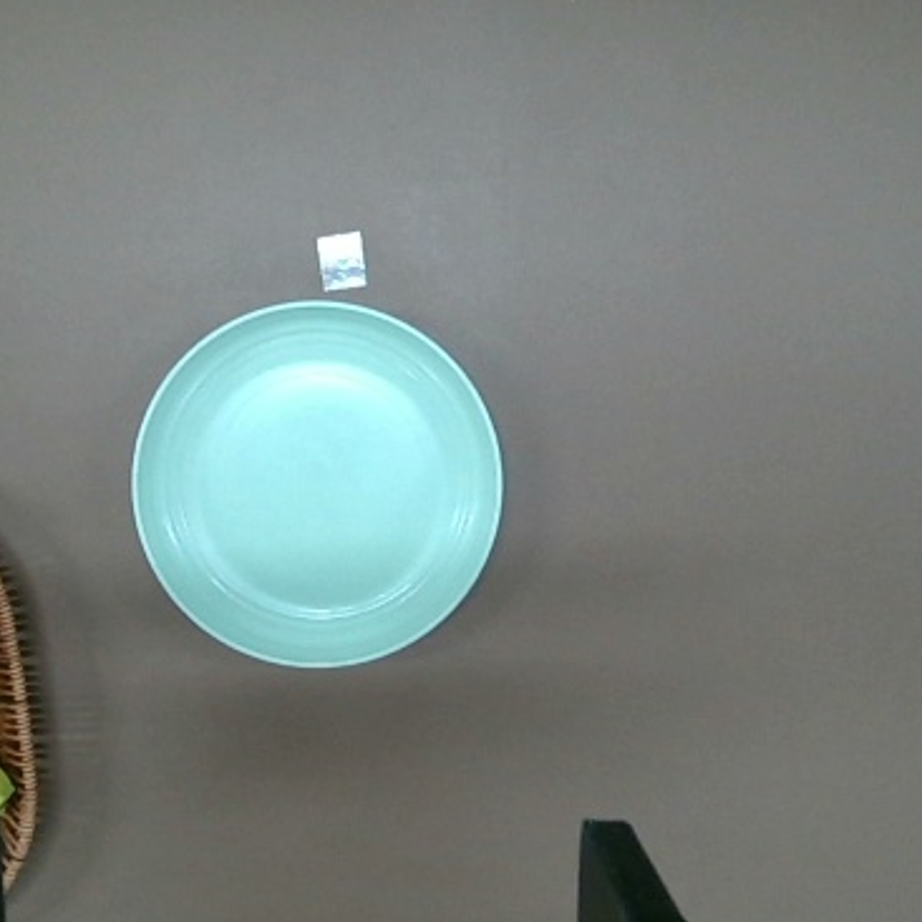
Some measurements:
Toward the plate near (316, 449), the small white tag near (338, 248) must move in the image in this vertical direction: down.
to get centred horizontally in the frame, the plate near (316, 449) needs to go right.
